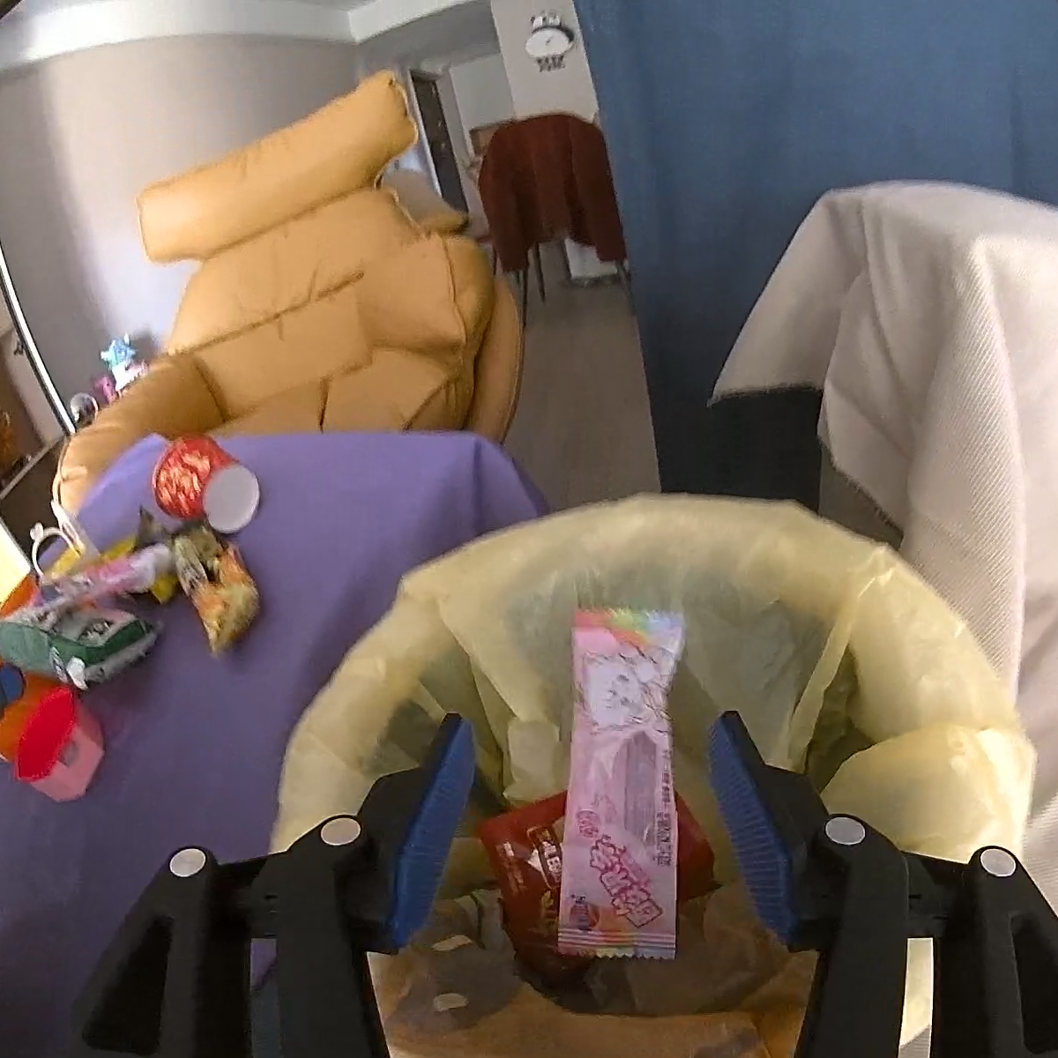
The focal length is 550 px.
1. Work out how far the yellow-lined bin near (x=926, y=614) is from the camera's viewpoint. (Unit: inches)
5.8 in from the camera.
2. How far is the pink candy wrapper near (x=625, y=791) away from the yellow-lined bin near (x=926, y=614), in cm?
Approximately 10.9 cm.
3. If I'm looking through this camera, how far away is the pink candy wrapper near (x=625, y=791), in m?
The camera is 0.160 m from the pink candy wrapper near (x=625, y=791).
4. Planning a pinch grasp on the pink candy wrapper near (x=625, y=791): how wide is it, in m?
That'd be about 0.033 m.
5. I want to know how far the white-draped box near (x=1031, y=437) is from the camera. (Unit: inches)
Its depth is about 6.9 in.
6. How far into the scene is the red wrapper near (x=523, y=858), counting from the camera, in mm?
Depth: 161 mm.
